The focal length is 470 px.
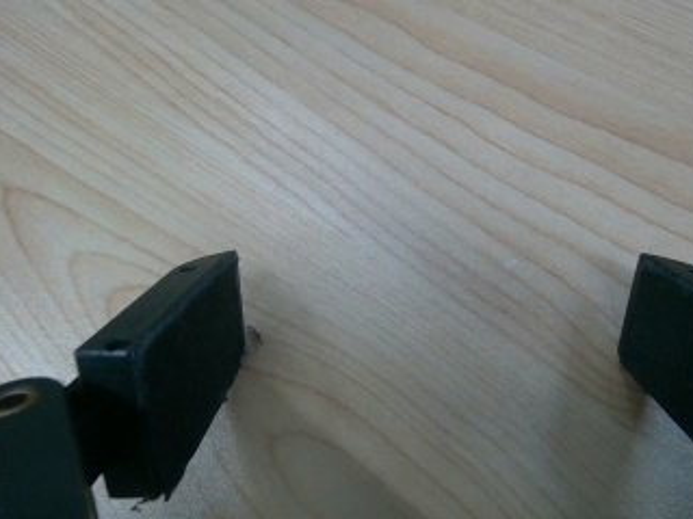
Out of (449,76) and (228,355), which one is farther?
(449,76)

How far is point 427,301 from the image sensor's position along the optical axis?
0.108 m

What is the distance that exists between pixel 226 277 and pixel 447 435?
5.5cm

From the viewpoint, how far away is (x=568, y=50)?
5.51 inches

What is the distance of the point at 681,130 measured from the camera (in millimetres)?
124

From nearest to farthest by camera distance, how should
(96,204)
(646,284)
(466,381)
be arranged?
(646,284)
(466,381)
(96,204)

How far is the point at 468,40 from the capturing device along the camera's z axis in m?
0.145

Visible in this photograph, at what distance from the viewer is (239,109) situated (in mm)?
138

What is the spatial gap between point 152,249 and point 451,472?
0.283 ft

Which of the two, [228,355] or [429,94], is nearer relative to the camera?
[228,355]

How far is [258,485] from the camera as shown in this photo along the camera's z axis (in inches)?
3.77

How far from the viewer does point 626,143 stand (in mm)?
123

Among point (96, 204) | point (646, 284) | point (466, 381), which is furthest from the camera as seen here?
point (96, 204)

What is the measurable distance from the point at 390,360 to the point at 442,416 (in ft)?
0.053

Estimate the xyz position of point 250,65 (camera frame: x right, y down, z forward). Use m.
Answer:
(-0.029, -0.059, 0.146)

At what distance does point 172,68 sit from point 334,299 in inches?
3.63

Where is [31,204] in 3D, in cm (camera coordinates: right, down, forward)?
(-8.1, -1.4, 12.8)

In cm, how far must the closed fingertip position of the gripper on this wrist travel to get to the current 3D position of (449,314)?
1.0

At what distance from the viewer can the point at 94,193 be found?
0.129m

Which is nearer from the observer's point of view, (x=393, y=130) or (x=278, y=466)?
(x=278, y=466)

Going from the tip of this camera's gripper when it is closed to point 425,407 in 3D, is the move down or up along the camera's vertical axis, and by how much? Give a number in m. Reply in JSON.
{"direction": "down", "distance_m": 0.025}

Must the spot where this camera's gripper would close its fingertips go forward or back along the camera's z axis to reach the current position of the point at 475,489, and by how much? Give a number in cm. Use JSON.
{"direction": "back", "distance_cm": 2.0}

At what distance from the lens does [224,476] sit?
0.097 m

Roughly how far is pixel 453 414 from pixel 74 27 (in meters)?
0.167

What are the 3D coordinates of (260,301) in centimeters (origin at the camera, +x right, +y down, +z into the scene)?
(-2.0, 1.0, 11.2)

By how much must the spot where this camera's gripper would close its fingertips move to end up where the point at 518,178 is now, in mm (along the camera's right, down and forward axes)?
(27, -28, 9)

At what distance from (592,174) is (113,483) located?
0.123 m
